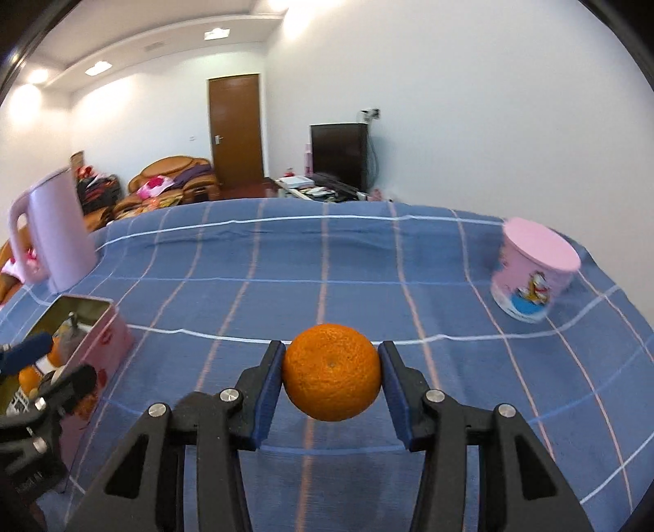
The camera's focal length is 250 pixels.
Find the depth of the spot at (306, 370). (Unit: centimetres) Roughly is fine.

It's 10 centimetres away.

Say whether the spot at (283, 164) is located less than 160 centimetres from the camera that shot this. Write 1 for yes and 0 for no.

0

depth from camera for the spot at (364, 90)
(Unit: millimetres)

1297 millimetres.

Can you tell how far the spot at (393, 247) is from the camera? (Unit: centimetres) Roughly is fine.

The depth is 29 centimetres.

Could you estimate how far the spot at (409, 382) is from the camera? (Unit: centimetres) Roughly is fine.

Close to 8 centimetres.

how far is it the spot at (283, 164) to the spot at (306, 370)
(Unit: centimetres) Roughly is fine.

I'd say 352 centimetres.

